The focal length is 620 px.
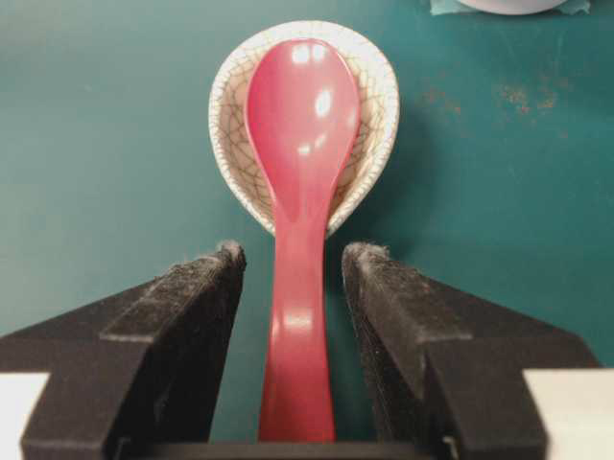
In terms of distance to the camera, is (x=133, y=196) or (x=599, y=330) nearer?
(x=599, y=330)

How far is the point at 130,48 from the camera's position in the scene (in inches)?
10.48

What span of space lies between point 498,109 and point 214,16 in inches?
5.07

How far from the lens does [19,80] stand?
0.851 feet

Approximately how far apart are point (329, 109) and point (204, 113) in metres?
0.06

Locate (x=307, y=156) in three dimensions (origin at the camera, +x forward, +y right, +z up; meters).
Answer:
(0.197, 0.001, 0.026)

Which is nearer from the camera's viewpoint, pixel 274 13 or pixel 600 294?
pixel 600 294

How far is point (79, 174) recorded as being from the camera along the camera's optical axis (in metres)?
0.23

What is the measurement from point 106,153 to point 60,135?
0.02 m

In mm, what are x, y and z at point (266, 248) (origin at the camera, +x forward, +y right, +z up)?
(208, -12, -3)

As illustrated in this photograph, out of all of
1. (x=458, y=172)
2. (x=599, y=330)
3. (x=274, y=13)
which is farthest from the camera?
(x=274, y=13)

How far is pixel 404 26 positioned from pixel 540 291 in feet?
0.43

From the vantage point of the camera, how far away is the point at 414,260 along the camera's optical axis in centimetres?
20.3

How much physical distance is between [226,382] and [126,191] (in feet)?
0.27

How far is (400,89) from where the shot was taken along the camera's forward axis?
0.24m

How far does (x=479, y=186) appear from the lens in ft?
0.71

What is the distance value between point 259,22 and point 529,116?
0.394 ft

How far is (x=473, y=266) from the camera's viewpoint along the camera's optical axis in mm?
200

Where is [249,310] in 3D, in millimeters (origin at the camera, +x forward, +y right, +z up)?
(196, -17, -22)

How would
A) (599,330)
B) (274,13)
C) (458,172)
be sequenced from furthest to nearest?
(274,13)
(458,172)
(599,330)

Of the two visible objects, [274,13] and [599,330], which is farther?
[274,13]

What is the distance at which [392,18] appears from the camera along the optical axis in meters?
0.27

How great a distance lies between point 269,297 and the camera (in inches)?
7.82
